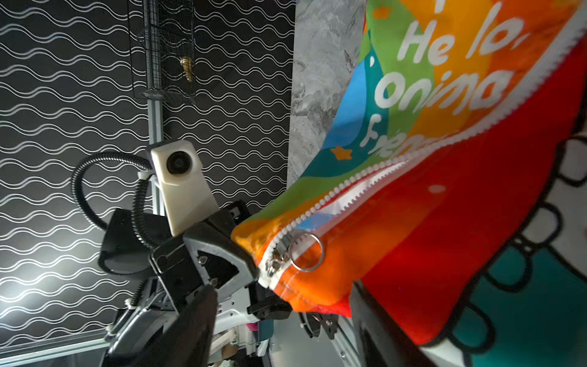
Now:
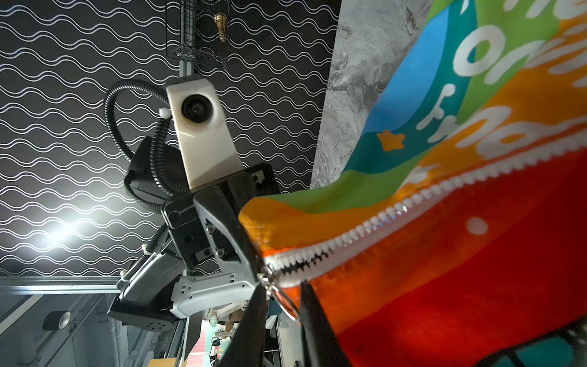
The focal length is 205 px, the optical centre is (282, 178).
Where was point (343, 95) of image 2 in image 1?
[304, 120]
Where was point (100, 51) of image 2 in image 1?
[62, 97]
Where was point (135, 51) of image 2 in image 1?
[100, 94]
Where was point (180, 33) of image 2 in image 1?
[146, 74]
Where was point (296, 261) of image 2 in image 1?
moved
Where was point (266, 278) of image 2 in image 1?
moved
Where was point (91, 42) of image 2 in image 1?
[52, 89]
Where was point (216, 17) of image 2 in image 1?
[182, 61]
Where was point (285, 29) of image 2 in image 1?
[247, 65]
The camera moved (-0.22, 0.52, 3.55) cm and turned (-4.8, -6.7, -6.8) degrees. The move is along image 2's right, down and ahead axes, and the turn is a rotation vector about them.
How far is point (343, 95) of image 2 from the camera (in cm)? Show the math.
In image 1: (304, 120)
Lens distortion: small
With the camera's turn undone = (304, 120) rotated by (4.8, 6.7, 6.8) degrees = (338, 104)
Parallax in y = 104 - 95 = 9 px, too small to triangulate
Depth by eye ~ 47.7 cm
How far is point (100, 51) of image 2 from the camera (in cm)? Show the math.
In image 1: (62, 97)
Lens distortion: small, but non-square pixels can throw off triangulation
Depth by eye ~ 51.5 cm
